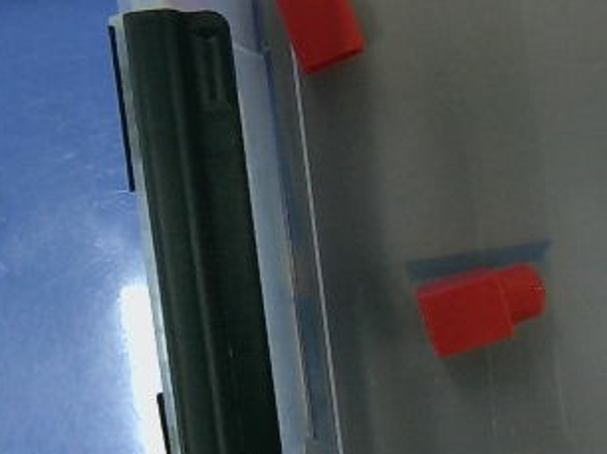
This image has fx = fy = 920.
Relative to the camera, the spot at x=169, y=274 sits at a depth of 291 mm.
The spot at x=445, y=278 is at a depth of 455 mm.
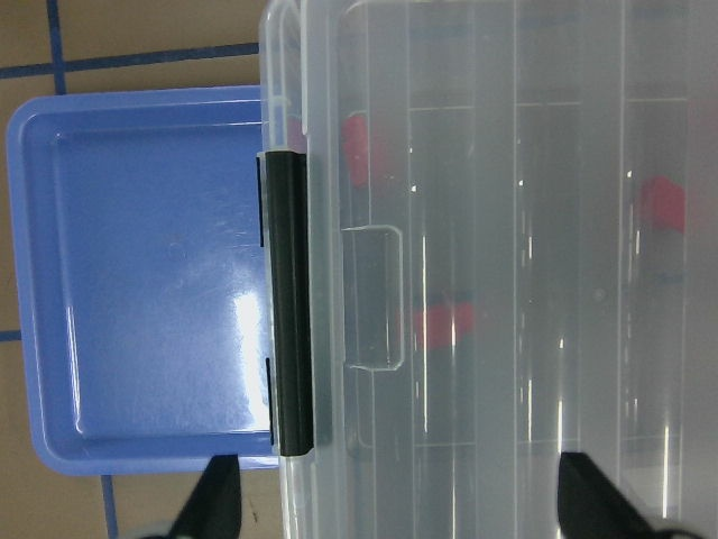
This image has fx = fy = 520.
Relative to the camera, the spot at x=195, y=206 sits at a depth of 470 mm.
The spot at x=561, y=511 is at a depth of 144 mm.
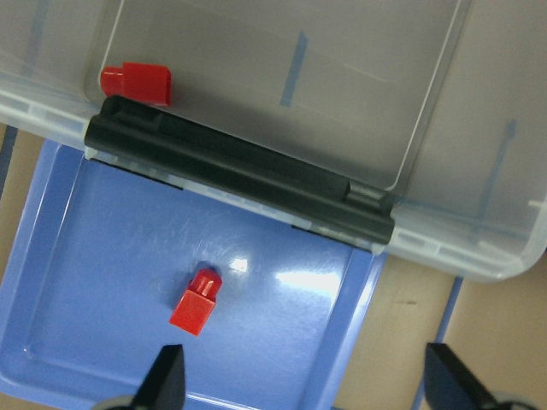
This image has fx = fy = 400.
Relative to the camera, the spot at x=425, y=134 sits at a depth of 408 mm.
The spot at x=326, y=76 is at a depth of 389 mm.
